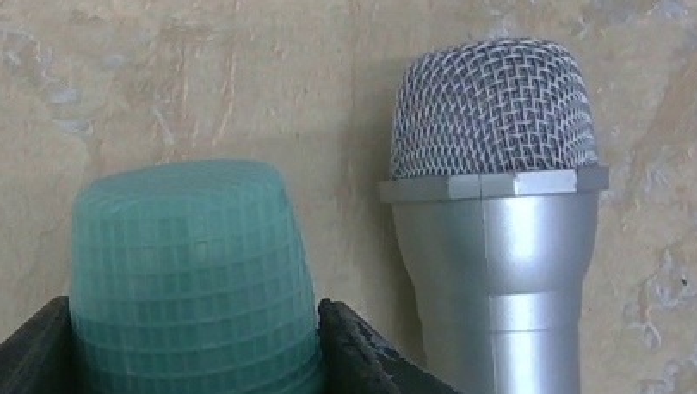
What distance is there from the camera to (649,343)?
221 mm

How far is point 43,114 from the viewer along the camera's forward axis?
180 mm

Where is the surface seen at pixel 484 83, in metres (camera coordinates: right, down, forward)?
(0.028, -0.024, 0.168)

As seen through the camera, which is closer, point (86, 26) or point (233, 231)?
point (233, 231)

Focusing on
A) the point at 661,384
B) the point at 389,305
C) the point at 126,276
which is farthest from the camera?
the point at 661,384

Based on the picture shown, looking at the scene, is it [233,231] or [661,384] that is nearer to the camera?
[233,231]

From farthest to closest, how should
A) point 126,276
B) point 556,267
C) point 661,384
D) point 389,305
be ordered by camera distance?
1. point 661,384
2. point 389,305
3. point 556,267
4. point 126,276

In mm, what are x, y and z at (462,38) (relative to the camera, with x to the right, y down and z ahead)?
(29, -42, 212)

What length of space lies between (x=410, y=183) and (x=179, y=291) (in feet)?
0.25

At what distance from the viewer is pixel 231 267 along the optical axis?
10.8 centimetres

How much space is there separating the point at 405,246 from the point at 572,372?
4.6 centimetres

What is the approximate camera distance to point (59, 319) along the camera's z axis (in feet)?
0.37

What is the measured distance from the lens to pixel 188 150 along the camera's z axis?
19.0cm

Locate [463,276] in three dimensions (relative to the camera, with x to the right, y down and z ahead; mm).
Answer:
(24, 17, 169)

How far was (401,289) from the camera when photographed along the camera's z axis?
0.664 feet

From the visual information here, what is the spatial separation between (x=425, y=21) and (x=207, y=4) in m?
0.06

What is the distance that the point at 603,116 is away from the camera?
0.728ft

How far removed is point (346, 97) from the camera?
202 mm

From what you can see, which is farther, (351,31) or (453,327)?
(351,31)

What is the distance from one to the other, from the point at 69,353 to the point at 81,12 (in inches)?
4.15

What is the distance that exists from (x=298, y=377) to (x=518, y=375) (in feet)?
0.24

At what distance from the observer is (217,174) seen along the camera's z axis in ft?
0.39

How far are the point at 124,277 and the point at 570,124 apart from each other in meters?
0.10
